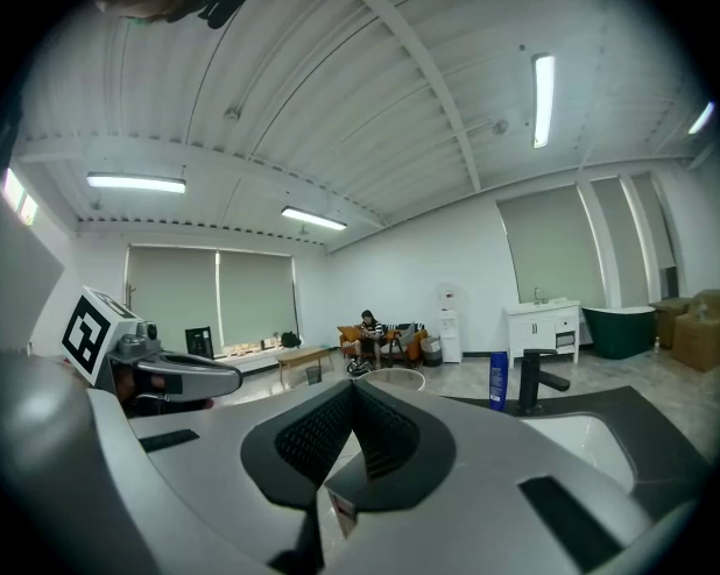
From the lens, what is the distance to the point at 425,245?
308.7 cm

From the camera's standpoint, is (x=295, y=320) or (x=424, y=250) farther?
(x=295, y=320)

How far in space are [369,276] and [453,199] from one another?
2.23 m

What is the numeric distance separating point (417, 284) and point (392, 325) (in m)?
0.97

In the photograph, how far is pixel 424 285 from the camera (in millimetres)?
3087

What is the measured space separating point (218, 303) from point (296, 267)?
1825 mm

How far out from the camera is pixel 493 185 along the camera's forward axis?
2129 millimetres

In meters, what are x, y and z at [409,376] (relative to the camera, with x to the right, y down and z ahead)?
(0.470, 0.839, 1.518)

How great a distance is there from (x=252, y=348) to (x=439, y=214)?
14.429 feet

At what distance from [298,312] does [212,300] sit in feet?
5.97

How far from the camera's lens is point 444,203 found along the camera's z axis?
2.67 meters

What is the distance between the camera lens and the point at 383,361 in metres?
2.85

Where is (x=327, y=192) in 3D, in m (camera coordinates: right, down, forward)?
(-0.460, -1.382, 2.359)

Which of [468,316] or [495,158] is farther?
[468,316]

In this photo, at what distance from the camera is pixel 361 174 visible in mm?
2112

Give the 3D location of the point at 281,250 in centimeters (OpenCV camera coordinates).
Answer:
(-173.8, -82.1, 366.0)

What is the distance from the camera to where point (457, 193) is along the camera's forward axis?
2514 mm

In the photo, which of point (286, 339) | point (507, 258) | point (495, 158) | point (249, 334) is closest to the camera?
point (495, 158)

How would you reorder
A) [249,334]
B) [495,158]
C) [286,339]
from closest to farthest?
[495,158], [249,334], [286,339]

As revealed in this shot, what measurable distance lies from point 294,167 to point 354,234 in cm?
225.4

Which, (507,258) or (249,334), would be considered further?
(249,334)

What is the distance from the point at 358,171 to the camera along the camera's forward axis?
205.3 cm

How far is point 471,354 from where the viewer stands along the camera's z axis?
98.80 inches
